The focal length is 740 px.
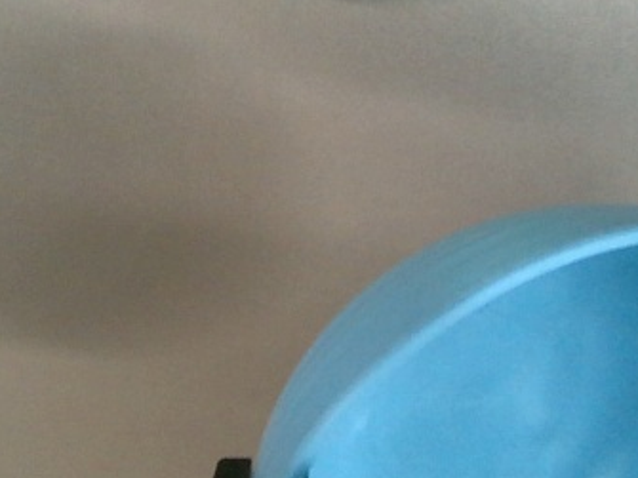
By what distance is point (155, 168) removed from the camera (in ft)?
0.993

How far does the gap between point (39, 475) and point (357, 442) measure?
9.20 inches

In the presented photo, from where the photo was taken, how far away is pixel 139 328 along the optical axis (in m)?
0.331

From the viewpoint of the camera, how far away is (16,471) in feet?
1.150

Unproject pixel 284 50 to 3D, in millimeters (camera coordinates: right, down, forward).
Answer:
(-14, -74, 293)

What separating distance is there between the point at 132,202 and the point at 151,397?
0.098m

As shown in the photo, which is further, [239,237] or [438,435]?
[239,237]

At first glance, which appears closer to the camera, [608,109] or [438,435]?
[438,435]

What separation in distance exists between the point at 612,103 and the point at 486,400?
0.638 feet

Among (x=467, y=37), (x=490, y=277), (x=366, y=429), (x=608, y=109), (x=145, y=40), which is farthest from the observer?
(x=608, y=109)

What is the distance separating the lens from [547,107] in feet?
1.058

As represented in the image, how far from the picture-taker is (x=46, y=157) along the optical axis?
0.292 meters

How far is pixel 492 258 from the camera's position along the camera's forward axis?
0.124m

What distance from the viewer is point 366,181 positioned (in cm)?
32.2

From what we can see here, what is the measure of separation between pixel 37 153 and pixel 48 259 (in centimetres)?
4.7

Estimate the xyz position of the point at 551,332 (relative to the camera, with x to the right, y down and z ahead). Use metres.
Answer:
(0.056, 0.023, 0.178)

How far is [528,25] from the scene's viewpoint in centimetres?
30.6

